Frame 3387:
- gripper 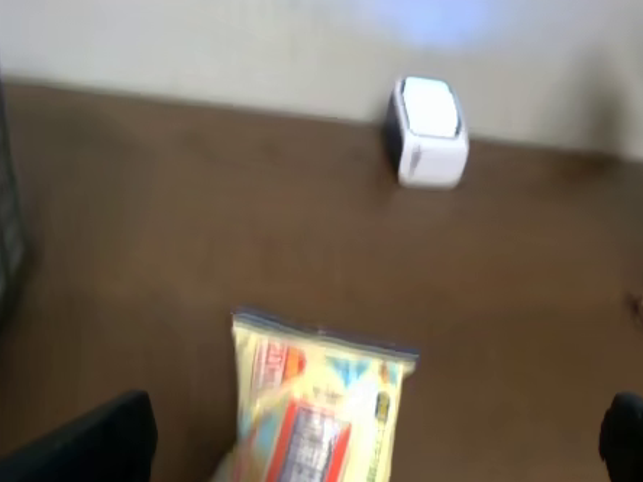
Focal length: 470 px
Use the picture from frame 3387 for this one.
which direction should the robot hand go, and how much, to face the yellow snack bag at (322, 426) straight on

Left: 3.2 centimetres, down: 14.6 centimetres

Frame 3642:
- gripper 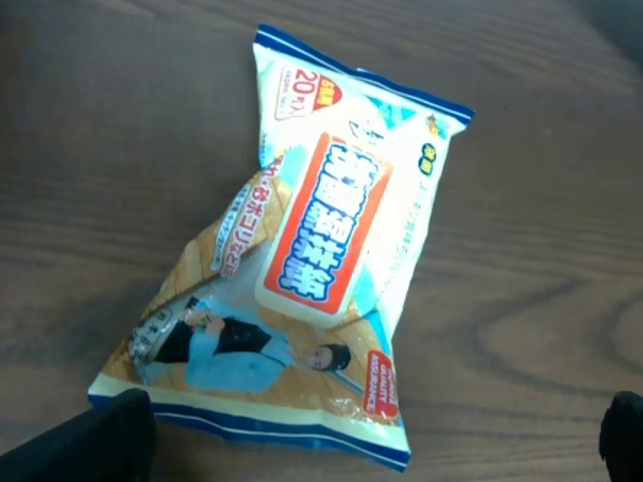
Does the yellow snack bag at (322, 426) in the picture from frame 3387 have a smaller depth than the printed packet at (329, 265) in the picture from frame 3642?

No

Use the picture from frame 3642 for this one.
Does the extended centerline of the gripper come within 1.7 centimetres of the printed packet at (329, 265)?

No

